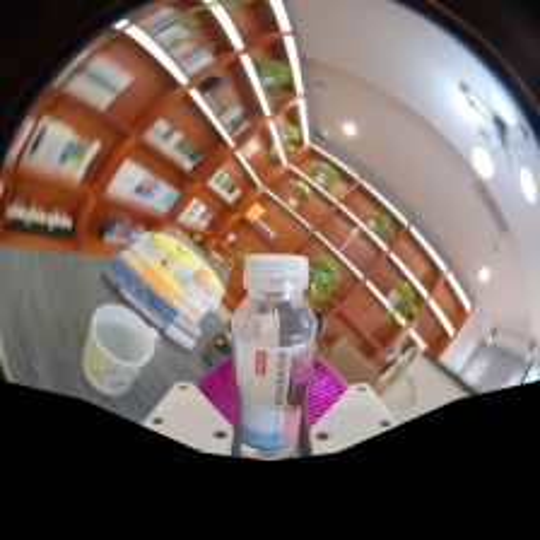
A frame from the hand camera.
[request] which is nearer, the point at column 350, row 367 or the pale yellow-white cup at column 119, row 350
Tell me briefly.
[reply] The pale yellow-white cup at column 119, row 350, it seems.
[request] depth of the point at column 172, row 326
Round it. Tell me briefly.
[reply] 0.4 meters or so.
[request] What distance separates the point at column 355, row 295 from the camera? Round it. Answer in a sentence.
[reply] It's roughly 2.3 meters from the lens.
[request] Let me know the depth of the point at column 324, row 153. Round it. Tell me briefly.
[reply] 2.3 meters or so.
[request] Is the point at column 367, row 189 at less than 1 meter from the camera? True or false?
[reply] False
[request] Next, the distance between the point at column 394, row 266 and the point at column 321, row 213. Round it. Tell me briefly.
[reply] Best guess: 1.1 meters.
[request] How far do you reckon the pale yellow-white cup at column 119, row 350 is from the point at column 324, row 153? Round it. Tell me briefly.
[reply] Best guess: 2.7 meters.
